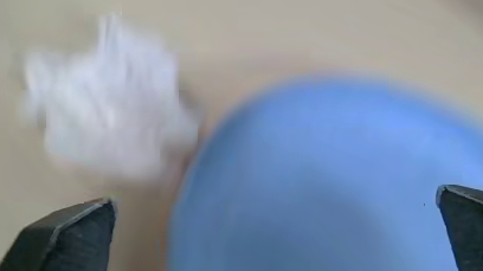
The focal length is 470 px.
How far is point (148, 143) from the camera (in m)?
0.155
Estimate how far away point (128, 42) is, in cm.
16.0
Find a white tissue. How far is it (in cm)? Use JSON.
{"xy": [115, 120], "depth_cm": 15.5}
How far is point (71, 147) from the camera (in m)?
0.159
